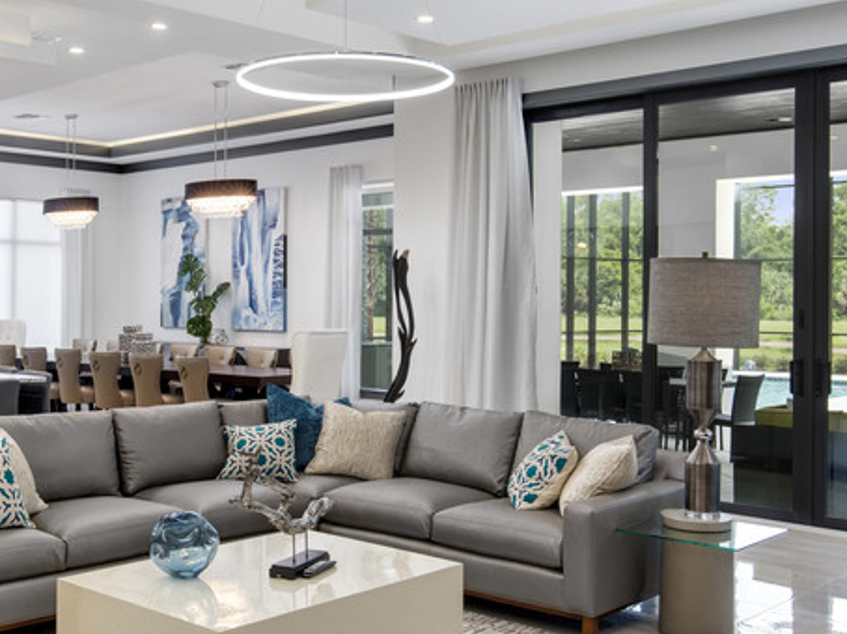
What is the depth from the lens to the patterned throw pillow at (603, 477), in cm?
441.4
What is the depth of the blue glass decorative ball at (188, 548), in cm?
361.7
